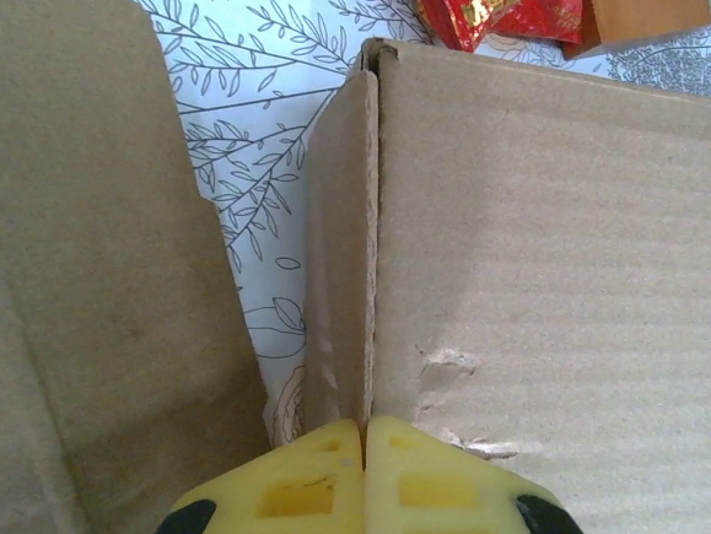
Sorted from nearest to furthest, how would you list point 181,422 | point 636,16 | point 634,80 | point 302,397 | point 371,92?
point 371,92 → point 181,422 → point 302,397 → point 636,16 → point 634,80

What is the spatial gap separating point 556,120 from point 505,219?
0.089ft

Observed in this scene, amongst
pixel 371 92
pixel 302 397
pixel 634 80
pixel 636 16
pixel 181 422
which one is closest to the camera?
pixel 371 92

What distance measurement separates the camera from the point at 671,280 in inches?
5.13

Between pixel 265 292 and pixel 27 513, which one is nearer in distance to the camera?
pixel 27 513

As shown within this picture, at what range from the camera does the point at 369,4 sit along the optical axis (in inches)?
6.14

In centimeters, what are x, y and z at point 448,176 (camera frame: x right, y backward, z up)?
(2.0, -10.3, 2.0)

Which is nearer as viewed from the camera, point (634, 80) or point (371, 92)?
point (371, 92)

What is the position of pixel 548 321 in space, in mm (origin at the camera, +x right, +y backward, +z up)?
(48, -118, -13)

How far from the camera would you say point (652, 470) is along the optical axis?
0.444 ft

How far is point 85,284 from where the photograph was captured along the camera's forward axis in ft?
0.35

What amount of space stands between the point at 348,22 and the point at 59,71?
0.09 metres

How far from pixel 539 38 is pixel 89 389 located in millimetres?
212

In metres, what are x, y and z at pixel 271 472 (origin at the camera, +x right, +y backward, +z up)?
(-0.013, -0.072, -0.031)

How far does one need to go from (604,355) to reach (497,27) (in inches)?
5.06

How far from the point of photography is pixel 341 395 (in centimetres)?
10.6

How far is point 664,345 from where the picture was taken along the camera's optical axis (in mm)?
132

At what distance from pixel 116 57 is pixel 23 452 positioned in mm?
91

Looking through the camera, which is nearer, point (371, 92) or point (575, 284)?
point (371, 92)

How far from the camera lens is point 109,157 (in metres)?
0.11

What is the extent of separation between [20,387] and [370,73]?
3.85 inches

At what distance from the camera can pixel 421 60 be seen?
0.10 metres

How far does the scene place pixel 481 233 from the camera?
0.354ft
